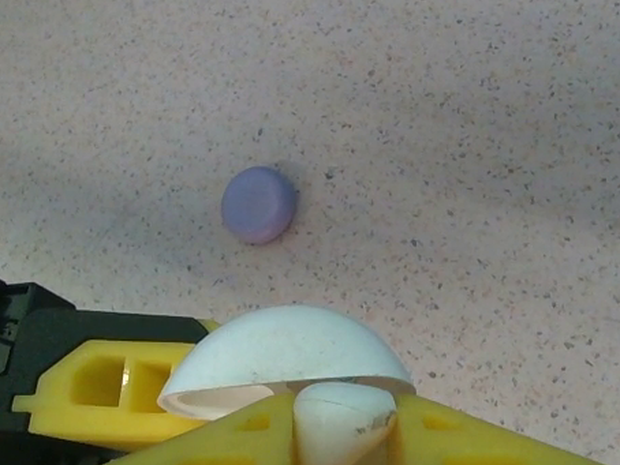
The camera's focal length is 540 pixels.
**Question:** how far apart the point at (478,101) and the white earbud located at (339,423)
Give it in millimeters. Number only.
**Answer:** 272

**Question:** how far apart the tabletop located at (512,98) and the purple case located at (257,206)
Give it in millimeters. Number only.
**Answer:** 165

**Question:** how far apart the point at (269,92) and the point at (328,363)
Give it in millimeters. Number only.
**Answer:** 312

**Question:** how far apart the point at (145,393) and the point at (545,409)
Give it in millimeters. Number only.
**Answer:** 216

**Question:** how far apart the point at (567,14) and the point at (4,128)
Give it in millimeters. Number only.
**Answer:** 466

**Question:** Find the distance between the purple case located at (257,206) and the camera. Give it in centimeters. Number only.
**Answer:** 33.4

